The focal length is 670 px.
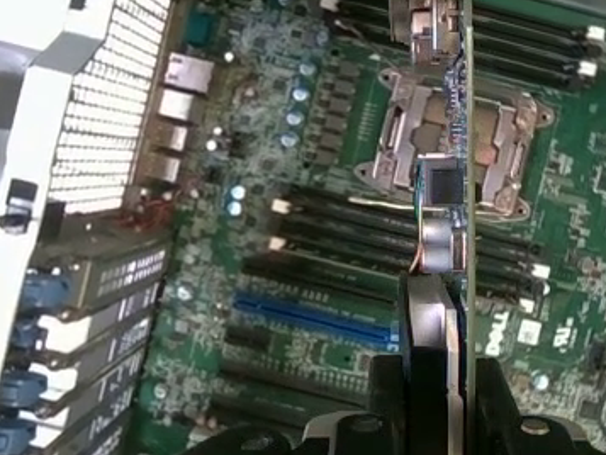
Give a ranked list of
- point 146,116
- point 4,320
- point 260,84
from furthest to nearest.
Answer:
point 260,84 > point 146,116 > point 4,320

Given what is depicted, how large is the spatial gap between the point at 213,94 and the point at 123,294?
118 mm

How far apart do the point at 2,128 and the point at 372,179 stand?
0.211 m

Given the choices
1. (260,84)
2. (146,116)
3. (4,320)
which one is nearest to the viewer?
(4,320)

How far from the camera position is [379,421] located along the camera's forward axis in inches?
4.69

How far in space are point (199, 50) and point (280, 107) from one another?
0.055 metres

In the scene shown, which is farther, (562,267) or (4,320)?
(562,267)

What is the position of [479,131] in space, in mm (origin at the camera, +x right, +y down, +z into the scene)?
(99, -54, 366)

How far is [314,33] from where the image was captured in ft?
1.228

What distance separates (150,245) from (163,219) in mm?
31

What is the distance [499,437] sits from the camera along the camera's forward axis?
114 mm

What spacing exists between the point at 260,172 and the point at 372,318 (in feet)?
0.343

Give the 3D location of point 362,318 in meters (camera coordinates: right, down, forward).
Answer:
(0.035, 0.051, 0.387)

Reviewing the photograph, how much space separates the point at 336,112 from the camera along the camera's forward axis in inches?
14.67

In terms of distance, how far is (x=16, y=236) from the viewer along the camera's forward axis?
25.0cm

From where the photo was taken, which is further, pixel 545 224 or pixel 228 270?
pixel 228 270

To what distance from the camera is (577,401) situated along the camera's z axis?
37.8cm

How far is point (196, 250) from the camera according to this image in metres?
0.396

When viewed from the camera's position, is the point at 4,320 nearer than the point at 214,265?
Yes

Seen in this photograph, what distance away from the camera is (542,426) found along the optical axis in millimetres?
114

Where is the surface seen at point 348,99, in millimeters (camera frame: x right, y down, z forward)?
(26, -72, 374)

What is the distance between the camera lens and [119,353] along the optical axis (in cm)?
36.4
